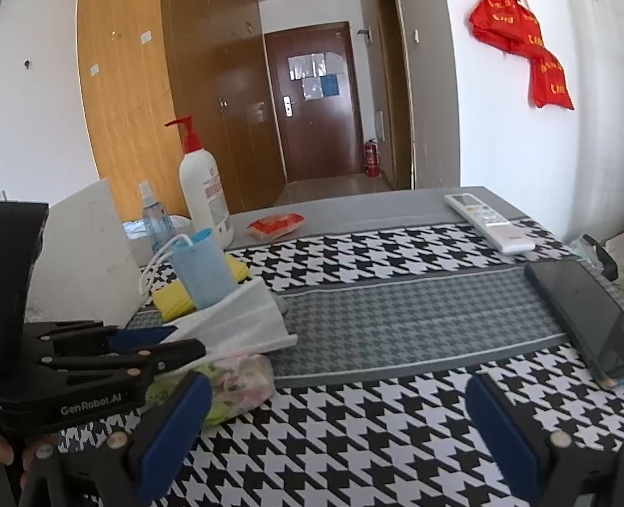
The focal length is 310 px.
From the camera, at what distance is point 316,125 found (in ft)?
11.80

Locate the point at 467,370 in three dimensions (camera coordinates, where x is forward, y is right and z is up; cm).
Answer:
(17.8, 10.6, -7.9)

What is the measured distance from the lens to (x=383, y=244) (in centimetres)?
36.4

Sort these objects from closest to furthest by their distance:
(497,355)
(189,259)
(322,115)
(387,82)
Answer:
(497,355) → (189,259) → (387,82) → (322,115)

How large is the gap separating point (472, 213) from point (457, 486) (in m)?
0.34

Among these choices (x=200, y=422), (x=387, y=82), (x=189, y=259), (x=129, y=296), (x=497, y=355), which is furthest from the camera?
(x=387, y=82)

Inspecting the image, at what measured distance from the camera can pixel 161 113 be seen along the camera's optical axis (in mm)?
1260

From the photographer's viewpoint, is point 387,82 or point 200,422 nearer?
point 200,422

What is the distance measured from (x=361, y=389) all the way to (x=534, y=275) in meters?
0.20

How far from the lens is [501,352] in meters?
0.18

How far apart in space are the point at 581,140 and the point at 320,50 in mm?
3100

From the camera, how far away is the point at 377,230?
0.40 metres

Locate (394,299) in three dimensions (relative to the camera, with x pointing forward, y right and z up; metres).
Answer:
(0.265, 0.074, -0.041)

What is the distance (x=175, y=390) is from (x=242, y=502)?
0.10 meters

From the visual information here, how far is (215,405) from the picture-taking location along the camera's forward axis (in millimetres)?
170

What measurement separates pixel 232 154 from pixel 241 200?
1.149ft

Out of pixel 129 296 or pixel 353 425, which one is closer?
pixel 353 425

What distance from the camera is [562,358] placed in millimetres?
160

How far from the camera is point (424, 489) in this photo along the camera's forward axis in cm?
11.4

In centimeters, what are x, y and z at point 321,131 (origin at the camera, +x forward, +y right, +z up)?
(363.3, 9.9, 154.0)

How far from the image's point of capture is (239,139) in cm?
222.1

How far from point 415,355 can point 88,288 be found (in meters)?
0.31

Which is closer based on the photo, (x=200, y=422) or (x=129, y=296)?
(x=200, y=422)
